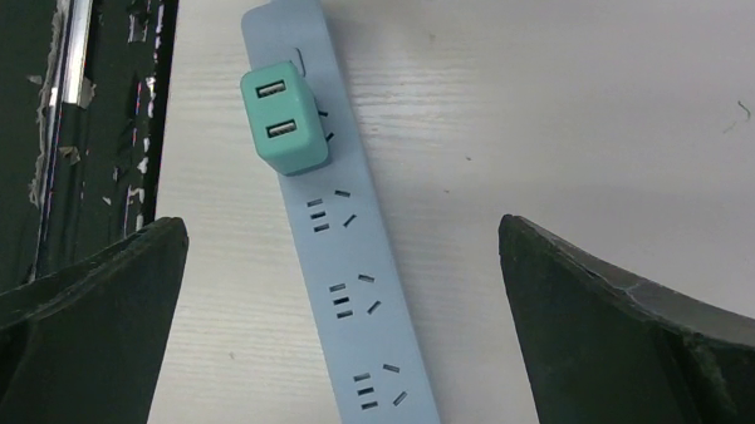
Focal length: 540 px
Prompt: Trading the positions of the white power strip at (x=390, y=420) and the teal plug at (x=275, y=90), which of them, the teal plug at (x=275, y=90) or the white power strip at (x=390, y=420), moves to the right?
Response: The teal plug.

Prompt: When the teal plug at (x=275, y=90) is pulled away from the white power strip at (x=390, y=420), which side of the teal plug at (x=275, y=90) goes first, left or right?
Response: Left.

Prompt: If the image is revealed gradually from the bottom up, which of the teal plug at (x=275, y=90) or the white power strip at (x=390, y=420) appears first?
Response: The white power strip.

